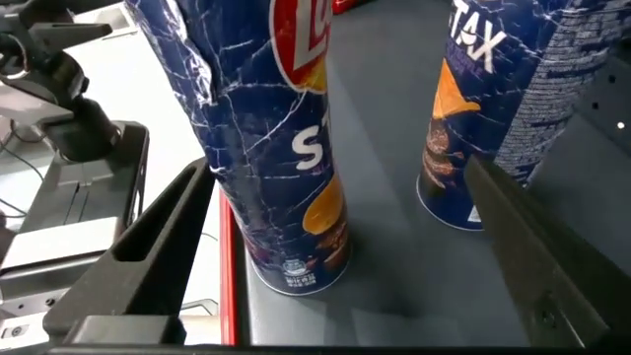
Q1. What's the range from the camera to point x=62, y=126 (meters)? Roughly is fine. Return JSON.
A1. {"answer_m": 0.45}

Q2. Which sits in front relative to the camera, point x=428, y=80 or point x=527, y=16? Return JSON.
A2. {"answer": "point x=527, y=16"}

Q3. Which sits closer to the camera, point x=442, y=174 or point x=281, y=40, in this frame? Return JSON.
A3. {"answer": "point x=281, y=40"}

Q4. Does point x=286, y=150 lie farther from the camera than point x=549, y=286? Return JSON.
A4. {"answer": true}

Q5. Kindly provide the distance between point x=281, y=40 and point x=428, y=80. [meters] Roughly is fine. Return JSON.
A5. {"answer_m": 0.28}

